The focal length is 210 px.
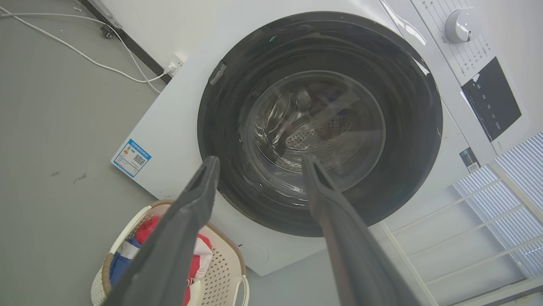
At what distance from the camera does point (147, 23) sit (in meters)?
0.94

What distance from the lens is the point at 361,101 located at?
0.42m

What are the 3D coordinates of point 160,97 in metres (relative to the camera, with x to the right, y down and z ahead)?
(-0.243, -0.113, 0.466)

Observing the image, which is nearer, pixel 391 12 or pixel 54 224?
pixel 391 12

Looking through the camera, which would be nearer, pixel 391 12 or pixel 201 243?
pixel 391 12

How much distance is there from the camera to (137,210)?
57.5cm

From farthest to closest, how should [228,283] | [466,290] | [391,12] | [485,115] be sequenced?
[466,290] → [228,283] → [485,115] → [391,12]

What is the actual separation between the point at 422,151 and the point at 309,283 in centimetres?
82.6

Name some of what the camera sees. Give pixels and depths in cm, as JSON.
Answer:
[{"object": "white control dial", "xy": [462, 26], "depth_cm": 33.9}, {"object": "dark display panel", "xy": [489, 99], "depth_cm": 40.0}]

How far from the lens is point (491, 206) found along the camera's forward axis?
59.04 inches

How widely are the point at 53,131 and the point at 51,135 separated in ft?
0.06

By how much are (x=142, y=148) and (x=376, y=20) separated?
1.934ft

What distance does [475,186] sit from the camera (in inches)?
61.72

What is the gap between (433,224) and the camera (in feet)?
5.53

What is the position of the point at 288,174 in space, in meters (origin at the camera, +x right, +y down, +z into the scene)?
(0.051, 0.070, 0.561)

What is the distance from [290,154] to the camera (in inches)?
20.94

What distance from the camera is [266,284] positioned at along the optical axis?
0.76 meters

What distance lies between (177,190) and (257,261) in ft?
1.15
